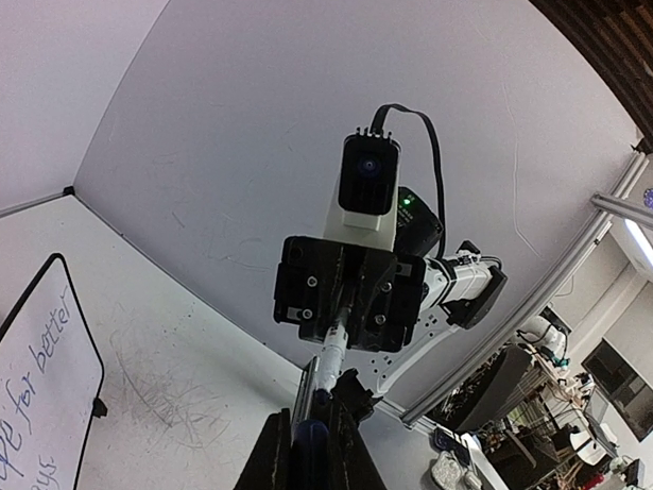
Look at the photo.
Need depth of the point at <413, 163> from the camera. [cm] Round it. 66
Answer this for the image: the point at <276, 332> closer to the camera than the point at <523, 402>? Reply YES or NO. YES
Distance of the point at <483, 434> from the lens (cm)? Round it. 218
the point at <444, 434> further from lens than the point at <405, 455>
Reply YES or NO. YES
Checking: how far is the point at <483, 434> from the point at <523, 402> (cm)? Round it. 55
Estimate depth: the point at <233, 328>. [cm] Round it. 77
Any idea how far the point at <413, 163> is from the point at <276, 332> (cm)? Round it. 48
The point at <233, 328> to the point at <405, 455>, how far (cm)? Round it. 50
